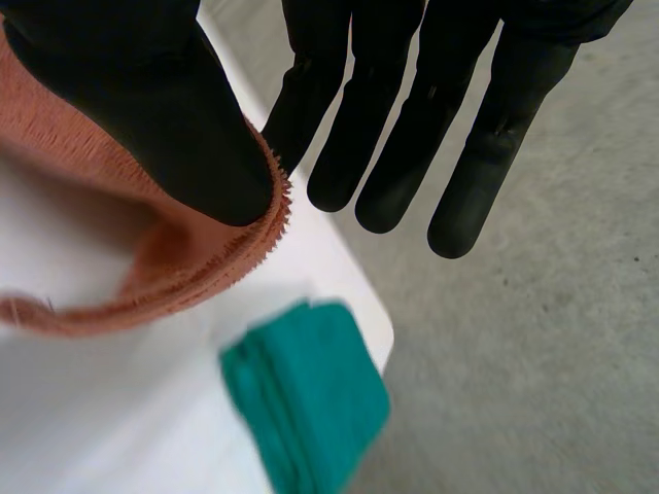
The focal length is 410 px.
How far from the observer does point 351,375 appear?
0.47 meters

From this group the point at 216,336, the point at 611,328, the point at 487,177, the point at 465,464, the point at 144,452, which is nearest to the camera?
the point at 487,177

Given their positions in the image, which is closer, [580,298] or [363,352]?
[363,352]

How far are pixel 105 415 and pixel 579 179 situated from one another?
62.6 centimetres

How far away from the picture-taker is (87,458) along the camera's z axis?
0.880 ft

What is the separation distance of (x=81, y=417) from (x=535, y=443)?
0.74 metres

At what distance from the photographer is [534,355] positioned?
66.9cm

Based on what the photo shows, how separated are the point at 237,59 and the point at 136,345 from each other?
0.55 metres

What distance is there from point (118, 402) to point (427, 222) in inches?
20.27

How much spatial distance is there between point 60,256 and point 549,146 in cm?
60.2

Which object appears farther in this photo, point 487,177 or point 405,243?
point 405,243

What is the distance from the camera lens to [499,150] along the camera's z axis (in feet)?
0.38

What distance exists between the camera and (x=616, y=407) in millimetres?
644

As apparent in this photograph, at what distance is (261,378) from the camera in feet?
1.18

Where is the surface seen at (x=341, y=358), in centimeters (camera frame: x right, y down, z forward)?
(1.8, 13.1, 46.2)

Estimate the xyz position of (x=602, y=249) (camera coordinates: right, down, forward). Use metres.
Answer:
(0.402, 0.009, 0.584)

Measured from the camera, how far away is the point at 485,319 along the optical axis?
0.68 m

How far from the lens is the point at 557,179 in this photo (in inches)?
22.83

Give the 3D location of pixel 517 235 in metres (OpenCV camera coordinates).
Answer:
(0.295, -0.013, 0.623)

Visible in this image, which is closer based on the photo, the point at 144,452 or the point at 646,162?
the point at 144,452

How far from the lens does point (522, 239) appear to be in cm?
62.3

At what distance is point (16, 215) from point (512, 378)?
28.53 inches

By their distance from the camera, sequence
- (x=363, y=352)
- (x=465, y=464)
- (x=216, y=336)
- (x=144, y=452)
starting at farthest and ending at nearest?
(x=465, y=464) > (x=363, y=352) > (x=216, y=336) > (x=144, y=452)
